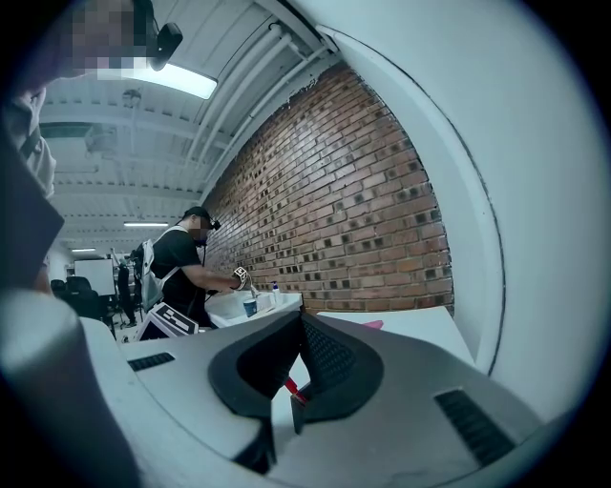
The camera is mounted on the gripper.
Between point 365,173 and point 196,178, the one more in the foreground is point 365,173.
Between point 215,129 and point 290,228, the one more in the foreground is point 290,228.
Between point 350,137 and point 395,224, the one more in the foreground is point 395,224.
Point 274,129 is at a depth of 42.1 in.
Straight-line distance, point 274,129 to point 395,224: 49.4 in.
